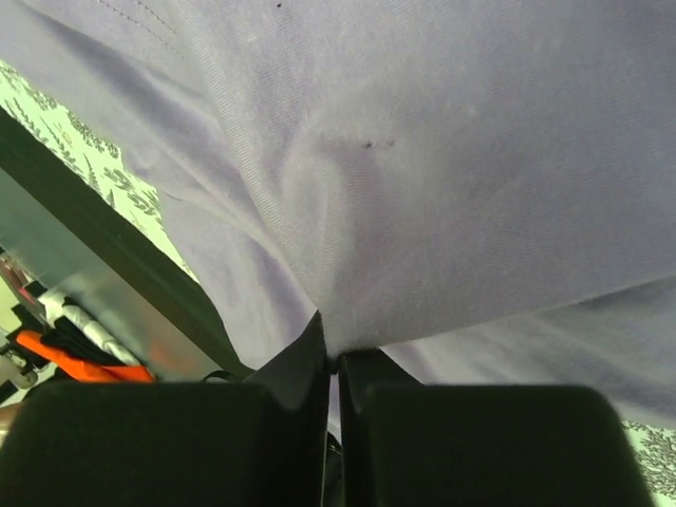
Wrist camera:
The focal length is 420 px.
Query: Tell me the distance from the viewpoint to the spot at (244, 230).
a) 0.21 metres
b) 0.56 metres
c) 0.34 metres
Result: a
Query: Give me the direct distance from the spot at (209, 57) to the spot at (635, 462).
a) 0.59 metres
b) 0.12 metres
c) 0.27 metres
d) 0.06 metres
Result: b
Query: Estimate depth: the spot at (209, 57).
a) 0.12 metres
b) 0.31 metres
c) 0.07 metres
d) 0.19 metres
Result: a
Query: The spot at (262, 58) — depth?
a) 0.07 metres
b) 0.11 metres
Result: b
